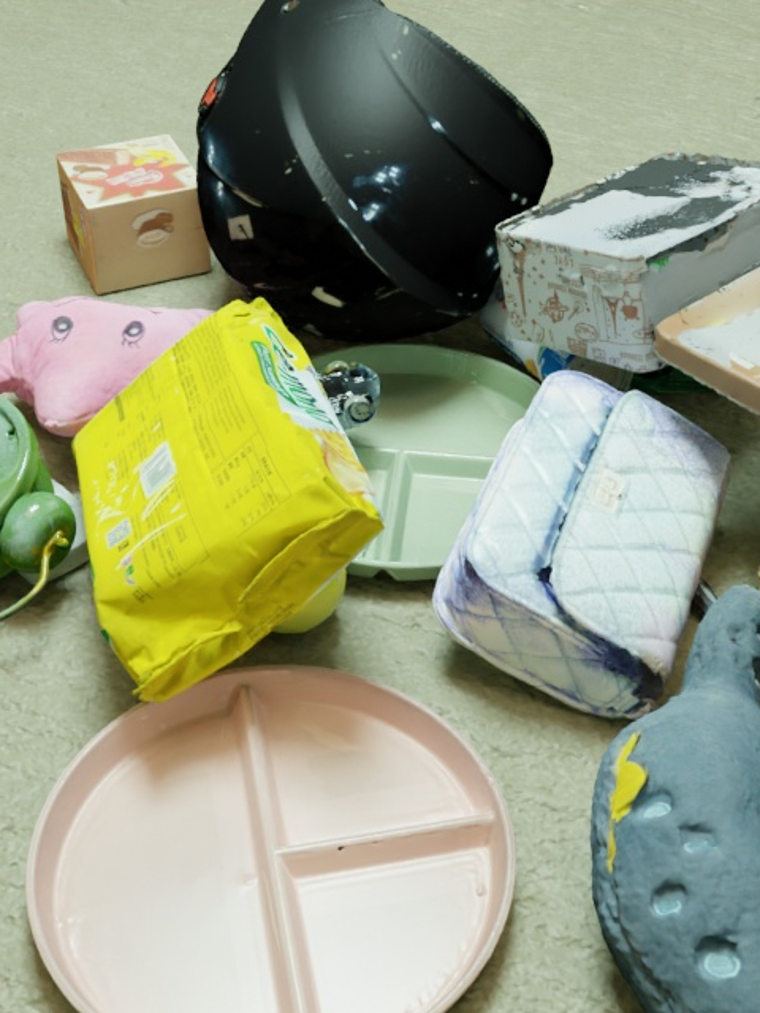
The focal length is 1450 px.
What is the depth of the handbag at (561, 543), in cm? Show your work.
Edge pixels: (662, 402), (526, 684)
Physical span ≈ 17.8 cm
Span in pixels = √((662 - 526)² + (684 - 402)²) = 313 px
Distance from the camera = focal length × physical span / span in pixels = 1450 × 17.8 / 313 = 82.5 cm
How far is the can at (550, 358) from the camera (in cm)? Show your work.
Edge pixels: (490, 295), (629, 389)
Physical span ≈ 11.6 cm
Span in pixels = √((629 - 490)² + (389 - 295)²) = 168 px
Distance from the camera = focal length × physical span / span in pixels = 1450 × 11.6 / 168 = 100.1 cm
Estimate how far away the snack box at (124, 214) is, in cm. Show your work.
Edge pixels: (116, 142), (143, 287)
Physical span ≈ 11.4 cm
Span in pixels = √((143 - 116)² + (287 - 142)²) = 147 px
Distance from the camera = focal length × physical span / span in pixels = 1450 × 11.4 / 147 = 112.4 cm
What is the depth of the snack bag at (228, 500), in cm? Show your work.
Edge pixels: (142, 372), (276, 627)
Physical span ≈ 15.9 cm
Span in pixels = √((276 - 142)² + (627 - 372)²) = 288 px
Distance from the camera = focal length × physical span / span in pixels = 1450 × 15.9 / 288 = 80.1 cm
